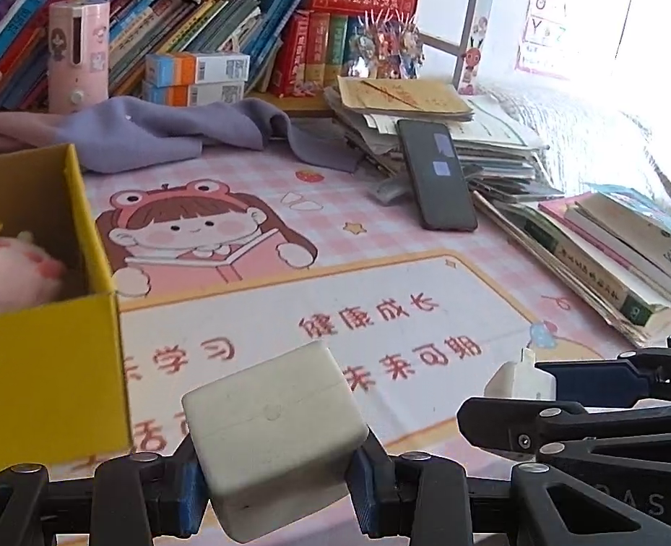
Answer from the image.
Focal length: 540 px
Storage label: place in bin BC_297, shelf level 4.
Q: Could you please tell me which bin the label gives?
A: The label gives bin BC_297.
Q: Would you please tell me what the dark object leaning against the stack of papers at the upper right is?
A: It is a black smartphone.
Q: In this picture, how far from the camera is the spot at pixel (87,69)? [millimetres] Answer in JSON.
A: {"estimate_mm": 618}
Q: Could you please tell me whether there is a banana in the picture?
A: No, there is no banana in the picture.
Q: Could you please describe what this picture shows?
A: A black gripper holds a white block-like object above a desk with a pink cartoon-patterned cover, surrounded by books, papers, a phone, a purple cloth and a yellow box.
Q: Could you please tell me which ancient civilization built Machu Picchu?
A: Machu Picchu was built by the Inca civilization.
